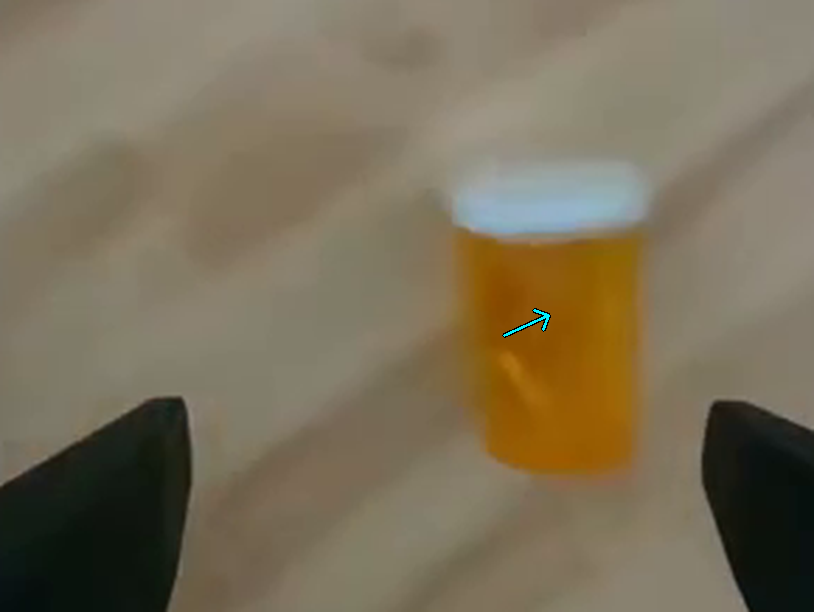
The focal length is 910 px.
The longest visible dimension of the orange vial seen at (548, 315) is 3.2 inches.
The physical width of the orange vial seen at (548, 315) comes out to 1.8 inches.
